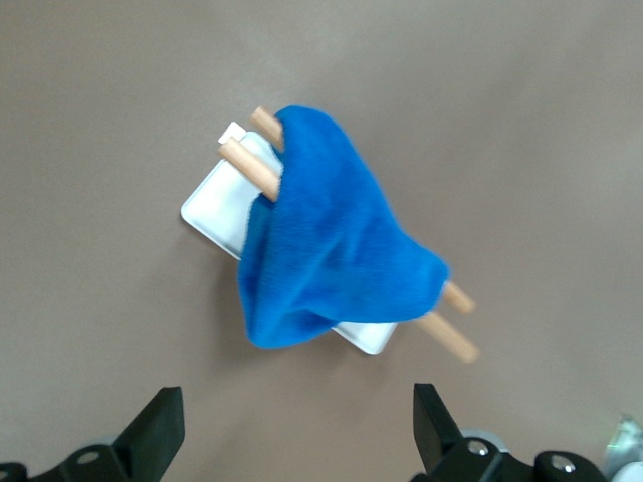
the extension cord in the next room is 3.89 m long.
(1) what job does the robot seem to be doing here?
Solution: hanging or removing a cloth
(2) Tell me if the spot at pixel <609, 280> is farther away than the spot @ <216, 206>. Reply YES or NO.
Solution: YES
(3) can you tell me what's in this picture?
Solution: a blue cloth is draped over two wooden rods above a white rectangular piece on a plain greyish-brown surface, with black gripper fingers at the bottom edge.
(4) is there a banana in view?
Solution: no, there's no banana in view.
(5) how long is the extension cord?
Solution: 3.89 m
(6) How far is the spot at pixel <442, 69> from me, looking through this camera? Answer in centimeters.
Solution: 47.1 cm
